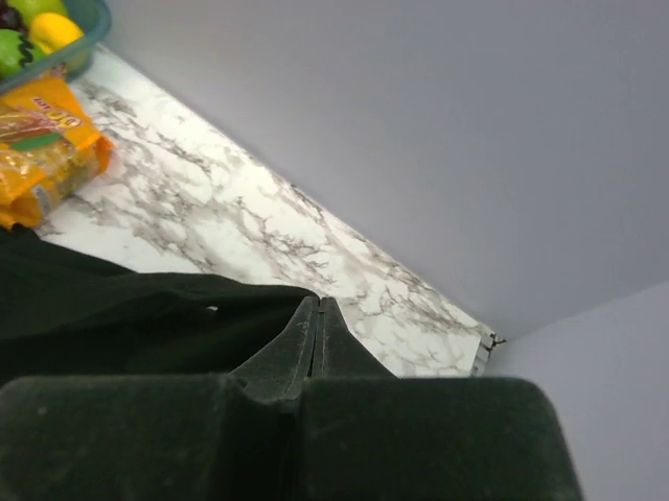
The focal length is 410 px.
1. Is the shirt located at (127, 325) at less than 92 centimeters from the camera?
yep
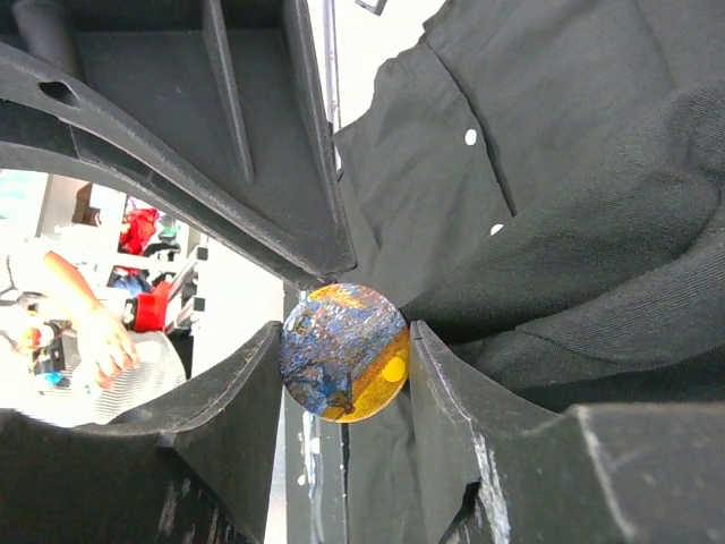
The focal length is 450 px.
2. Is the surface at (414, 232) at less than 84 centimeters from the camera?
yep
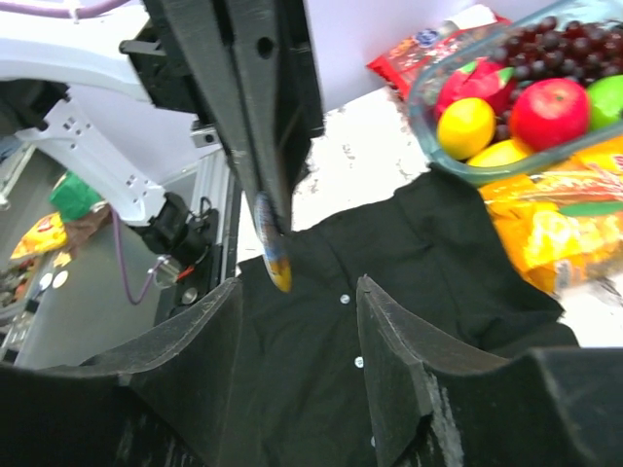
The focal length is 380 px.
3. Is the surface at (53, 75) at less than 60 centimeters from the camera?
yep
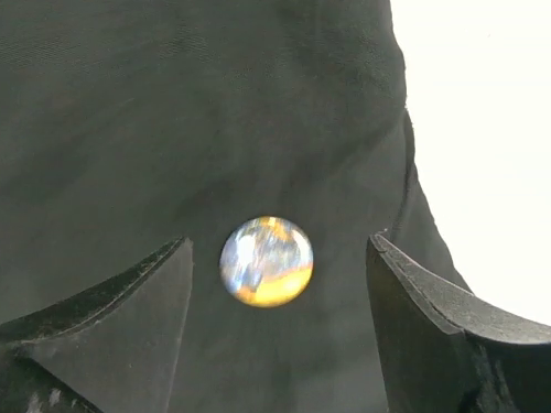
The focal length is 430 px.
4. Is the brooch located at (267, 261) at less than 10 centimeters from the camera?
nope
